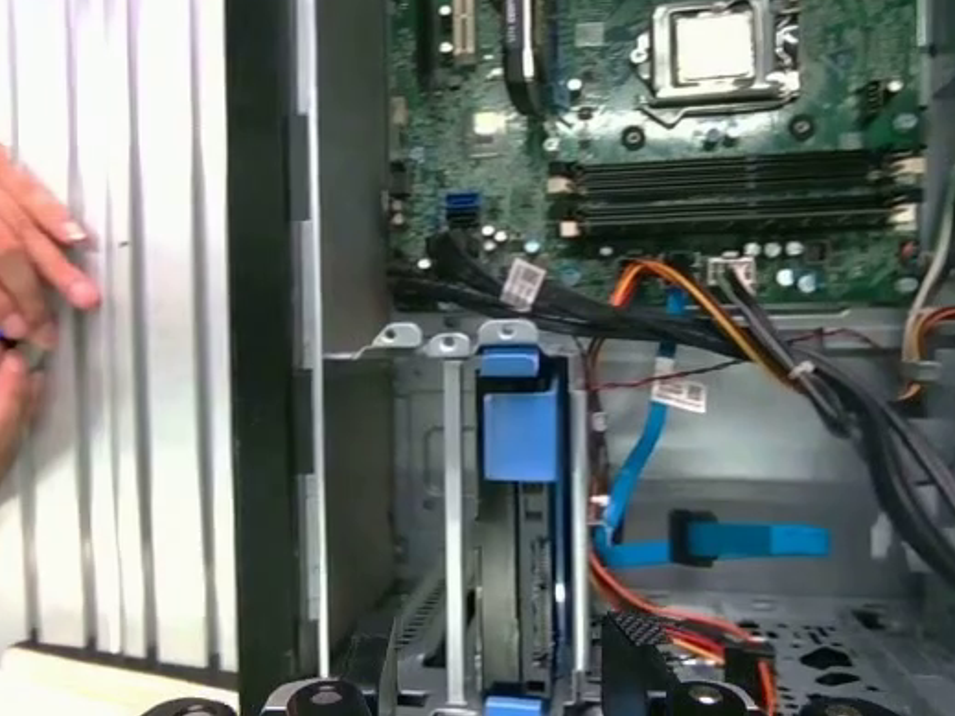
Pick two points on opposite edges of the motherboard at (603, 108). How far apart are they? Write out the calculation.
Real span ~ 24.6 cm
Endpoints: (391, 108), (922, 108)
Span in the image = 922 - 391 = 531 px
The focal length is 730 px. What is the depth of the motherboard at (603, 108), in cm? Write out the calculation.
Depth = focal length * real span / span in the image = 730 * 24.6 / 531 = 33.8 cm
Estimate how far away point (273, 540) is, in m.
0.217
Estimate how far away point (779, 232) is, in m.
0.332
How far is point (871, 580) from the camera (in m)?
0.345
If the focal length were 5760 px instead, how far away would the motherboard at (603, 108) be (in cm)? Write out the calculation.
Depth = focal length * real span / span in the image = 5760 * 24.6 / 531 = 266.8 cm
